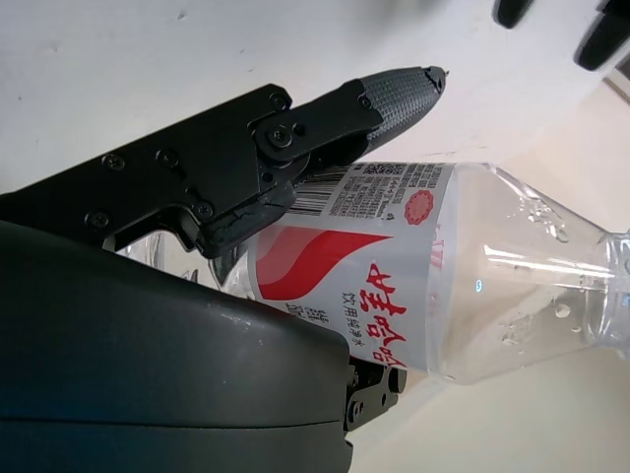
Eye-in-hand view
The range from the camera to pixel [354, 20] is 21.0 centimetres.
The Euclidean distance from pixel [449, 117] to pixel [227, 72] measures 28.5 centimetres.
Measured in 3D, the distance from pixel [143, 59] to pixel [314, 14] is 8.6 centimetres.
